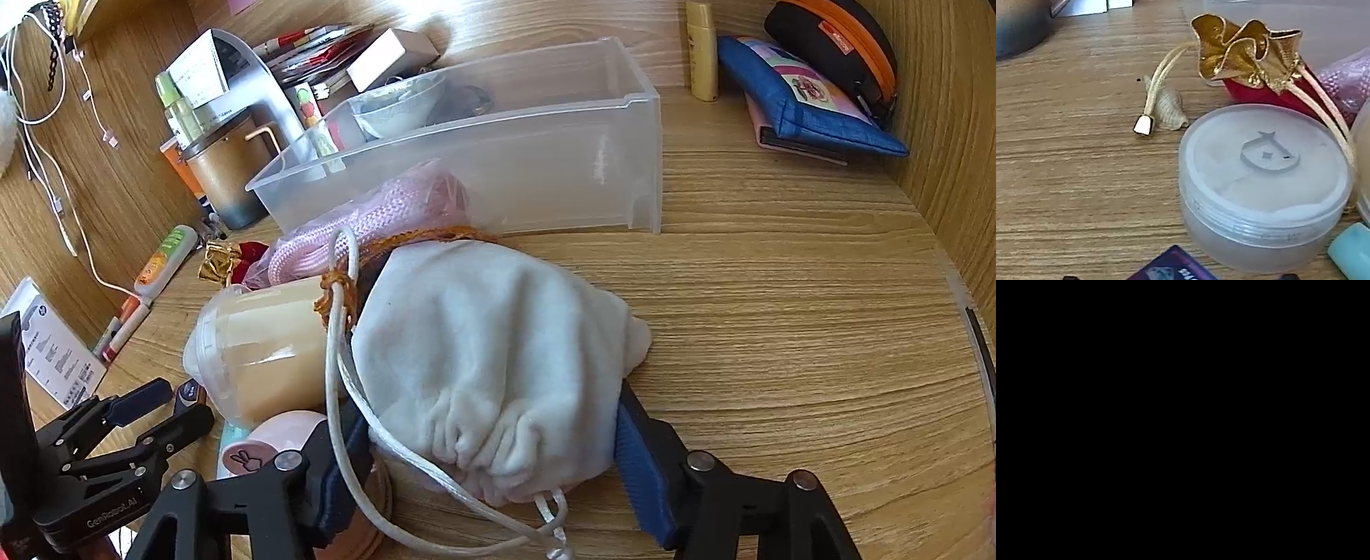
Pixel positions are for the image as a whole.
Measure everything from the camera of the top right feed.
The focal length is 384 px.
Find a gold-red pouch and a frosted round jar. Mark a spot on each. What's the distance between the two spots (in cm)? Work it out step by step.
Gold-red pouch: pixel (1251, 53), depth ~ 13.4 cm
Frosted round jar: pixel (1263, 187), depth ~ 12.4 cm
Difference across the image ~ 4.9 cm
Depth difference = 13.4 - 12.4 = 1.0 cm
Straight-line distance = sqrt(difference across the image**2 + depth difference**2) = sqrt(4.9**2 + 1.0**2) = 5.0 cm
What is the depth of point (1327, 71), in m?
0.167
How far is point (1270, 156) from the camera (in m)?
0.133
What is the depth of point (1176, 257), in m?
0.134
